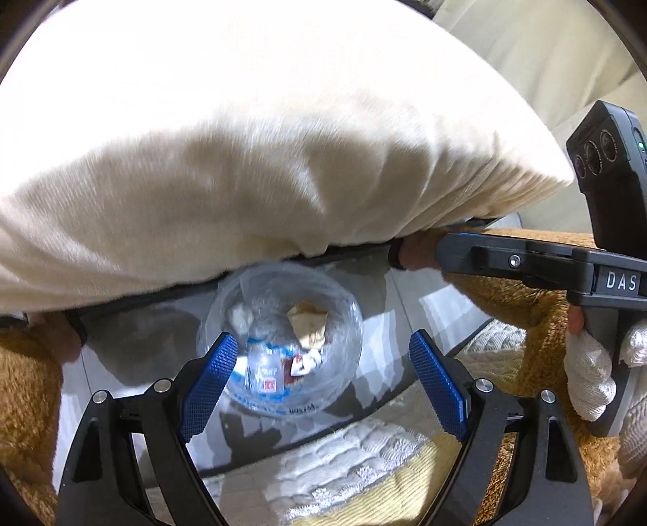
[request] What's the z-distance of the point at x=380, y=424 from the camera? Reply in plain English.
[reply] Measured from the camera, the point at x=380, y=424 is 34.2 centimeters away.
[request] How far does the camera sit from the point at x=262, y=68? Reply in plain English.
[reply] The point at x=262, y=68 is at a depth of 7.7 centimeters.
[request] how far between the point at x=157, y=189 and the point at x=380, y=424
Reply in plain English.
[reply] The vector from the point at x=157, y=189 to the point at x=380, y=424 has a length of 41.6 centimeters.
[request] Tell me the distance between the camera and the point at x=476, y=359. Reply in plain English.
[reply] The camera is separated from the point at x=476, y=359 by 44.2 centimeters.
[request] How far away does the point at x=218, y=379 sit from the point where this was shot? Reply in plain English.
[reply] Along the camera's viewing axis, the point at x=218, y=379 is 9.0 centimeters out.
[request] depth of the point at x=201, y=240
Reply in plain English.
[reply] Along the camera's viewing axis, the point at x=201, y=240 is 13.2 centimeters out.
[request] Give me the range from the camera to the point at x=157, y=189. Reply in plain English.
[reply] From the lens, the point at x=157, y=189 is about 8.5 centimeters away.
